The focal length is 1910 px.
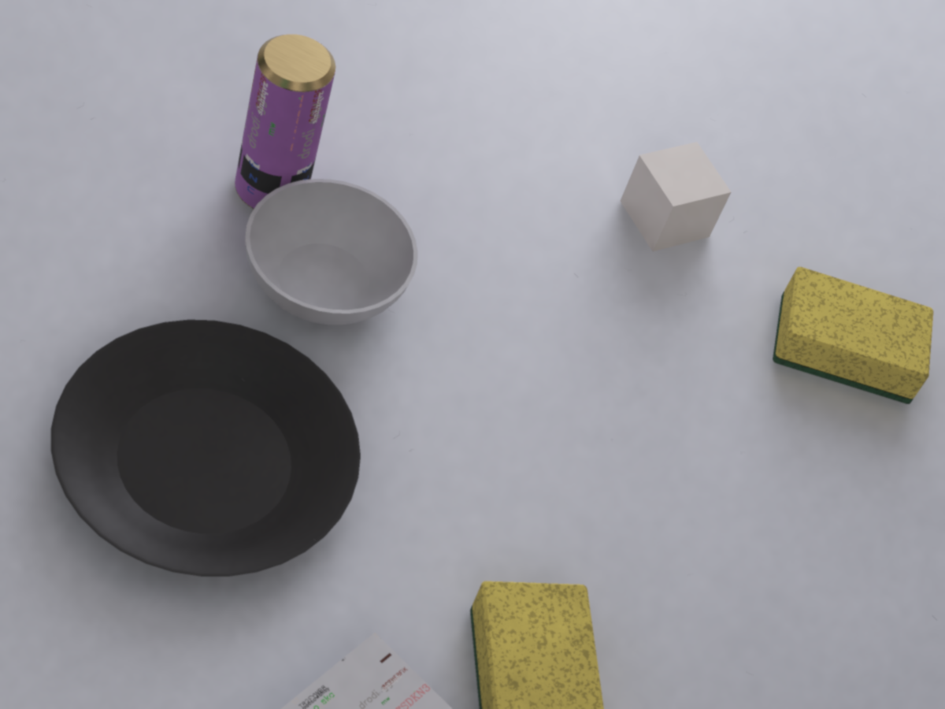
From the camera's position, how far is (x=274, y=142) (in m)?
1.304

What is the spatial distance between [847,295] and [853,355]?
0.054 meters

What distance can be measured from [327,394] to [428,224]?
194mm

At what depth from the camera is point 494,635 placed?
1.158 metres

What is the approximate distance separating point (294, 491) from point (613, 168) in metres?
0.405

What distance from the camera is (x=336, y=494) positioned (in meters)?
1.213

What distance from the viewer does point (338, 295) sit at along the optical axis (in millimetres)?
1331

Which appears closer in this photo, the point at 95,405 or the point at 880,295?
the point at 95,405

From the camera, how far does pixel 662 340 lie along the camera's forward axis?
1376 mm

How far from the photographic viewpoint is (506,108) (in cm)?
148.4

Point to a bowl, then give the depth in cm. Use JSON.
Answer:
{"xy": [330, 250], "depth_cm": 135.3}

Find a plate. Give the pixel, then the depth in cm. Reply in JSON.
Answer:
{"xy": [205, 447], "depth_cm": 123.1}

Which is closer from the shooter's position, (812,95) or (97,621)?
(97,621)

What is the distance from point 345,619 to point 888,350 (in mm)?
453

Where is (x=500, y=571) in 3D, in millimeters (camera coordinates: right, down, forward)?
(18, 140, 1229)

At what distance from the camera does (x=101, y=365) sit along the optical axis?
4.040 ft

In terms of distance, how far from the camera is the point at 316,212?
1351 mm

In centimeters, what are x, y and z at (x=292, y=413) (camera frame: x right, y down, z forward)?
(-11.8, 3.9, 125.6)

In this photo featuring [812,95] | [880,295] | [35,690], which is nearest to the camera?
[35,690]
